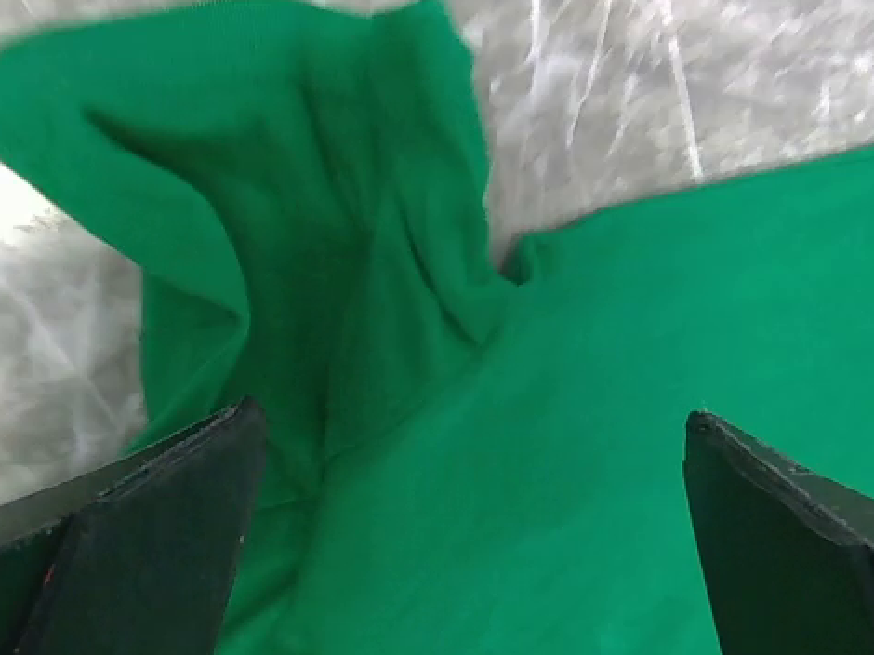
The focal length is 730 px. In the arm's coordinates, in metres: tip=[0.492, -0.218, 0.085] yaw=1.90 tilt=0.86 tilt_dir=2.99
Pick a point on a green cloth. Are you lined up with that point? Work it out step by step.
Green cloth: at (469, 598)
Going straight down, the gripper lands at: (398, 383)
Offset right in the image: about 0.029 m
Offset up in the image: about -0.075 m
Image right, in the arm's axes = (cos(yaw), sin(yaw)) = (cos(1.90), sin(1.90)) = (-0.323, 0.946)
Image up, in the arm's axes = (-sin(yaw), cos(yaw)) = (-0.946, -0.323)
Move = offset right * image right + offset up * image up = 0.029 * (-0.323, 0.946) + (-0.075) * (-0.946, -0.323) = (0.062, 0.052) m
Target = tip + move = (0.492, -0.218) + (0.062, 0.052) = (0.554, -0.166) m
Length of the move = sqrt(0.062^2 + 0.052^2) = 0.081 m
Lined up (within 0.02 m)? 0.081 >= 0.02, so no
